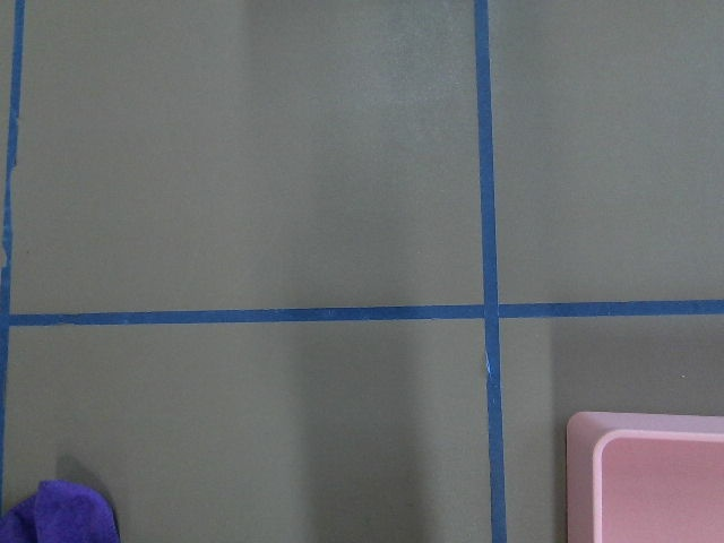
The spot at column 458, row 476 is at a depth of 38.0 cm.
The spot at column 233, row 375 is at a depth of 41.1 cm.
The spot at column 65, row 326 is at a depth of 43.6 cm.
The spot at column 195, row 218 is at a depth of 42.5 cm.
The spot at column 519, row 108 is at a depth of 39.2 cm.
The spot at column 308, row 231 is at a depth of 41.0 cm.
